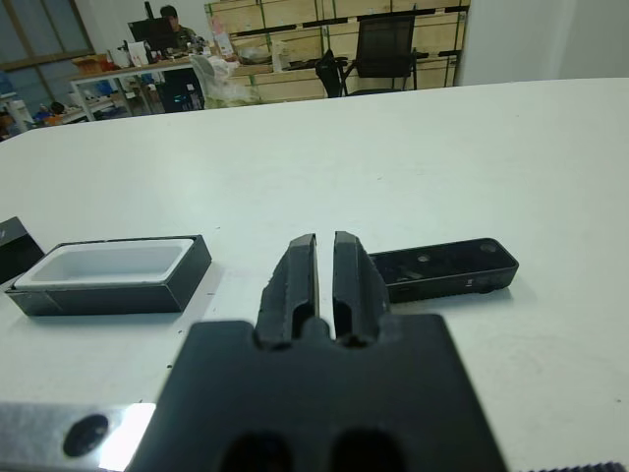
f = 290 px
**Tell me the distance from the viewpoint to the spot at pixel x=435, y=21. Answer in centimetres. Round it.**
The camera is 221 centimetres from the spot at pixel x=435, y=21.

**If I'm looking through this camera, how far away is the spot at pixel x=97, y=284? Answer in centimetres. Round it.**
16 centimetres or so.

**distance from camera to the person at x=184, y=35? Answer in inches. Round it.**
That's 128 inches.

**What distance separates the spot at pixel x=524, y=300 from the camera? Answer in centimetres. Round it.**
15 centimetres, roughly.

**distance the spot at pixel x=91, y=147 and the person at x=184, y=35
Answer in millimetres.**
It comes to 3768 millimetres.

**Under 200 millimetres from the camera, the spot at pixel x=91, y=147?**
no

